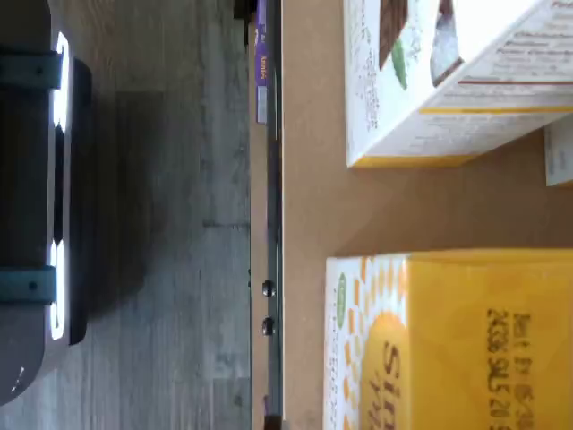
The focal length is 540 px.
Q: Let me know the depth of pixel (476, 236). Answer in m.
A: ~0.247 m.
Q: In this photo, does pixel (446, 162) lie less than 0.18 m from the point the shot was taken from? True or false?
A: False.
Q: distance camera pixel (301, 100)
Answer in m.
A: ~0.246 m.
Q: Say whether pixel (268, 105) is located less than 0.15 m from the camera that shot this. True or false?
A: False.
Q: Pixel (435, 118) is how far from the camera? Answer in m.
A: ~0.159 m.
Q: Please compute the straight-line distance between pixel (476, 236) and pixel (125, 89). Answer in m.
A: ~0.853 m.
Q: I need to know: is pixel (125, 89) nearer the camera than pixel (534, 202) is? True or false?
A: False.
